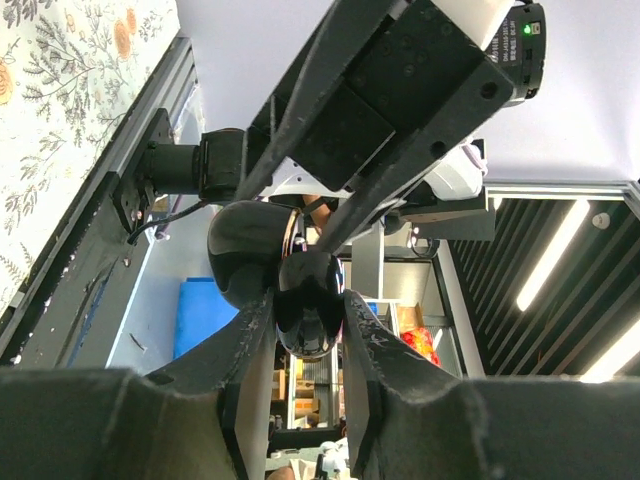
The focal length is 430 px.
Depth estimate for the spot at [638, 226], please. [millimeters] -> 2591 millimetres
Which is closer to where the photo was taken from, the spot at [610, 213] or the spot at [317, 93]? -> The spot at [317, 93]
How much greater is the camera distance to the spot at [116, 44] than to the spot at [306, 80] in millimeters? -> 277 millimetres
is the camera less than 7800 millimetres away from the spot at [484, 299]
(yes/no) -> Yes
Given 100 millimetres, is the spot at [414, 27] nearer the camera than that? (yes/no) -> No
